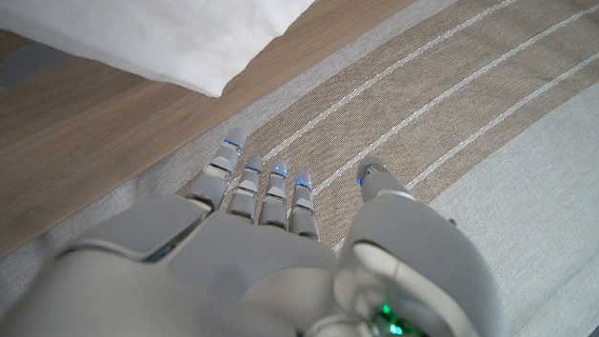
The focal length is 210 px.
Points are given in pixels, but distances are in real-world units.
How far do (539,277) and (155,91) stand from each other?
0.798m

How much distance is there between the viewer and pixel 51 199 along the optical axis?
292mm

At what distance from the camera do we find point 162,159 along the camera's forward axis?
0.393 meters

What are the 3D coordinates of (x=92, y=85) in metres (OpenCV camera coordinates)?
(-0.178, -0.066, 0.187)

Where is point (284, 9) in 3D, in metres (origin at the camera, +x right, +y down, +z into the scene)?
(-0.017, -0.166, 0.247)

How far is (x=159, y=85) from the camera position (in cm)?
23.4

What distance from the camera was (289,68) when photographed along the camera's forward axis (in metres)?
0.393

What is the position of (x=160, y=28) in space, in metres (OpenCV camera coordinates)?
(-0.113, -0.105, 0.177)

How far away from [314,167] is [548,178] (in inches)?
21.86

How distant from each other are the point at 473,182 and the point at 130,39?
60.9 centimetres

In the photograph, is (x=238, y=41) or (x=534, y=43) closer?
(x=238, y=41)

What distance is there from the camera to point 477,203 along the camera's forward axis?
0.462 m

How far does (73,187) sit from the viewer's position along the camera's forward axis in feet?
0.977

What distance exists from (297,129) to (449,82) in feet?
1.198

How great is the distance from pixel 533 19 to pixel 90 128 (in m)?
0.916

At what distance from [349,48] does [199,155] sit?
1.226ft

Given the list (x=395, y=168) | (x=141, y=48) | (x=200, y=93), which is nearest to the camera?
(x=141, y=48)

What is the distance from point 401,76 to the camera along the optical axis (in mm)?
472

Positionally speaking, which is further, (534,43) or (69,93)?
(534,43)

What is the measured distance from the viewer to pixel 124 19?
155 millimetres

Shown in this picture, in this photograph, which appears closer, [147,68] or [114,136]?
[147,68]

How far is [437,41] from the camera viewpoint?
494mm

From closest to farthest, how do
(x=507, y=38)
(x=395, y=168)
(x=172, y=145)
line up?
1. (x=172, y=145)
2. (x=395, y=168)
3. (x=507, y=38)
